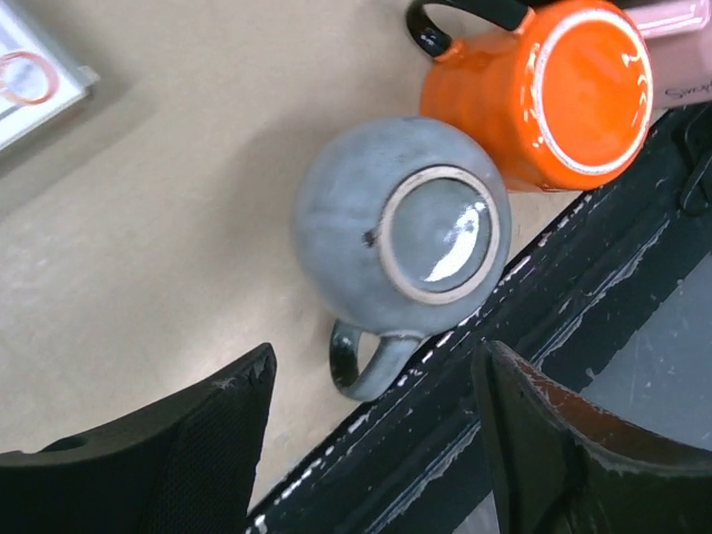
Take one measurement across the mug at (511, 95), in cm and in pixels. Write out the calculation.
Actual size ≈ 11.2 cm
Edge pixels: (422, 95), (652, 95)
Size in pixels = 652 - 422 = 230 px
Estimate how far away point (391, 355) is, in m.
0.201
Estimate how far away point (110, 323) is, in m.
0.217
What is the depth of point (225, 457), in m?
0.102
